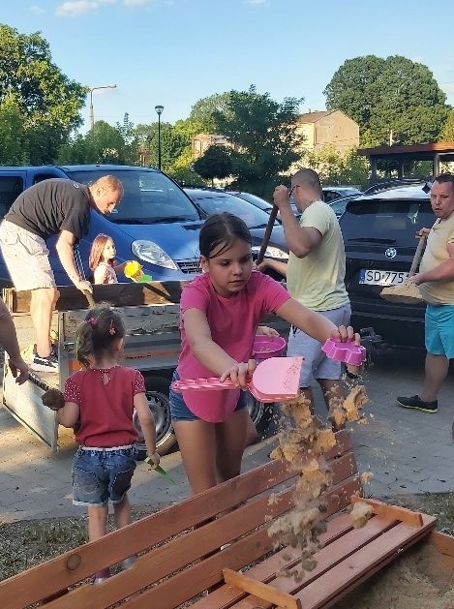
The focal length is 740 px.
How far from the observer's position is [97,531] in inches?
136

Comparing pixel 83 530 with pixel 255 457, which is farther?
pixel 255 457

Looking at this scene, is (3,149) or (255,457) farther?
(3,149)

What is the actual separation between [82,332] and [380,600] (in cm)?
180

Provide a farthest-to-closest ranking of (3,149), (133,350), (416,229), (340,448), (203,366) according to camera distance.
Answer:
1. (3,149)
2. (416,229)
3. (133,350)
4. (340,448)
5. (203,366)

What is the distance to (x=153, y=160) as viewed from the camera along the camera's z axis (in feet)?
162

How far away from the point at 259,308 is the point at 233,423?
59 centimetres

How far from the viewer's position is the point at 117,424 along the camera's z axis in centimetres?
341

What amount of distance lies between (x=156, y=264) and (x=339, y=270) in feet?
7.50

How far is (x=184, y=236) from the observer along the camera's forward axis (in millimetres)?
7442

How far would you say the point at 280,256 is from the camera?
8028 mm

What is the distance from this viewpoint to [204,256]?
10.00 feet

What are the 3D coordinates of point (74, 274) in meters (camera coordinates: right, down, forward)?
(-1.22, -0.24, 5.84)

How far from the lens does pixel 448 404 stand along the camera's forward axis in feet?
22.1

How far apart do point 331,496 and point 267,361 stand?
4.71 ft

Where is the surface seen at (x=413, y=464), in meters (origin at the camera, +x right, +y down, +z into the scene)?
(1.31, 1.12, 5.21)

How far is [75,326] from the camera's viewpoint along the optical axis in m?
4.73

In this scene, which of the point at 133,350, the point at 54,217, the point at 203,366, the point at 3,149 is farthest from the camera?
the point at 3,149

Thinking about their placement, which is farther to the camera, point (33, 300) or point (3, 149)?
point (3, 149)

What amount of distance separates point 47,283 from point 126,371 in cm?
278

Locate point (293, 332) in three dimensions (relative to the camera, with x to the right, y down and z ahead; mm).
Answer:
(461, 198, 5165)

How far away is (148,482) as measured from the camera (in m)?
4.84

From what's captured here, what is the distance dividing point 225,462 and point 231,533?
0.53 meters
